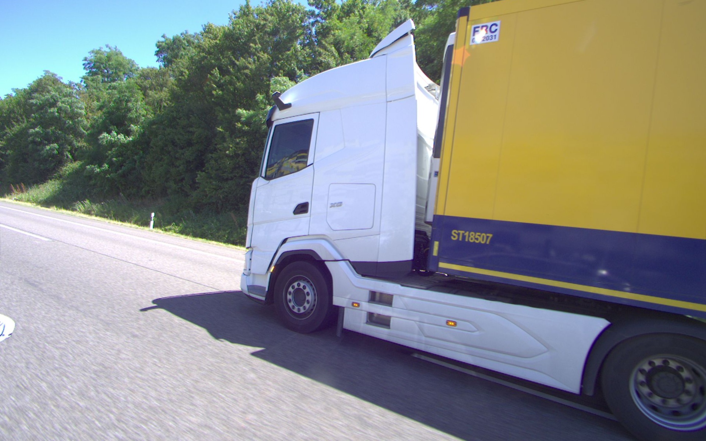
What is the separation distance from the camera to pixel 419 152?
14.1ft

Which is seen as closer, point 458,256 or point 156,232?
point 458,256

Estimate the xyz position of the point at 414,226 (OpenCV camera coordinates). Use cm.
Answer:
(71, -4, 426)

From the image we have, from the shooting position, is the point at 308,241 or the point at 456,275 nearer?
the point at 456,275

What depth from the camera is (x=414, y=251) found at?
4249 mm

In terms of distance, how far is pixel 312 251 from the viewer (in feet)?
16.5

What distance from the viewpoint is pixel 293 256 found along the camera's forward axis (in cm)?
523

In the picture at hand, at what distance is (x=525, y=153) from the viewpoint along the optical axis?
12.0ft

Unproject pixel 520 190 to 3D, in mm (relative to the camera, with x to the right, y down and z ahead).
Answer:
(1666, -384, 3632)

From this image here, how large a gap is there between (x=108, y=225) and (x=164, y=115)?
1073cm

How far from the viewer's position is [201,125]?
2740 cm

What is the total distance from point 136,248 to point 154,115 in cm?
2875

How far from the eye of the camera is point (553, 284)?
3.40 meters

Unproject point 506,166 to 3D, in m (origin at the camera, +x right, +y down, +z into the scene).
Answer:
(1.68, -0.68, 4.00)

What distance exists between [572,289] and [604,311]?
1877 millimetres

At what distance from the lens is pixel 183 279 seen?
7.99m

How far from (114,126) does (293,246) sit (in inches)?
1471

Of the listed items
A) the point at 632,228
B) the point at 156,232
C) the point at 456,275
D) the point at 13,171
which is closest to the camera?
the point at 632,228

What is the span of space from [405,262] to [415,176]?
0.99m

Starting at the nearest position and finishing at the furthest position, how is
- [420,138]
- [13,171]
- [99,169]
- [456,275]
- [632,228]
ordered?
[632,228]
[456,275]
[420,138]
[99,169]
[13,171]

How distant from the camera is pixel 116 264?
883cm

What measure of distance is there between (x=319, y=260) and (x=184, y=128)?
27.8 m

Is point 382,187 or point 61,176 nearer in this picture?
point 382,187
